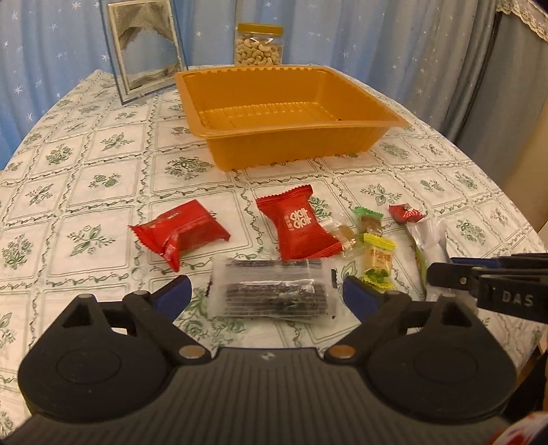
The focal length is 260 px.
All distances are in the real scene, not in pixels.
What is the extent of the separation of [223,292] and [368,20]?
1045mm

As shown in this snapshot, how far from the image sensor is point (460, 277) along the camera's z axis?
139mm

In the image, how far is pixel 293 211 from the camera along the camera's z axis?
0.195m

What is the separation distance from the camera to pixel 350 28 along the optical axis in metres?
0.724

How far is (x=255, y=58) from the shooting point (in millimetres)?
427

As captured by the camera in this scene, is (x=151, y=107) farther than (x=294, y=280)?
Yes

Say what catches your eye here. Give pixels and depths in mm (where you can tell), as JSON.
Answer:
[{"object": "little red candy", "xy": [406, 214], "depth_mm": 222}, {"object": "green-wrapped bar", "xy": [368, 221], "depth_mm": 219}, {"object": "table", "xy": [103, 144], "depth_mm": 294}, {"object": "small clear-wrapped candy", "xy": [341, 233]}, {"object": "cashew jar", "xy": [259, 45], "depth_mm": 407}, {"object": "yellow-wrapped candy", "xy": [378, 260], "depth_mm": 185}]

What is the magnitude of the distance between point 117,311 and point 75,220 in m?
0.181

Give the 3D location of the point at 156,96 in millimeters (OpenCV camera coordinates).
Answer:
(-212, -231, 418)

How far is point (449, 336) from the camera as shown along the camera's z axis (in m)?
0.056

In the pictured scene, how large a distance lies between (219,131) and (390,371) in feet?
0.678

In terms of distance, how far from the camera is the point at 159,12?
34.7cm

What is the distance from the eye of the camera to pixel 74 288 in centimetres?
15.4

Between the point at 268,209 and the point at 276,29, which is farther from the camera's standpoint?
the point at 276,29

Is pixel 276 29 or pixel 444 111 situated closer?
pixel 276 29

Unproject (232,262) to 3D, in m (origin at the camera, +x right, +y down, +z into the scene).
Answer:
(-0.024, 0.031, 0.168)

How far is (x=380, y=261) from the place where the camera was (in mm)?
185

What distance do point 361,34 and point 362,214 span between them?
908mm
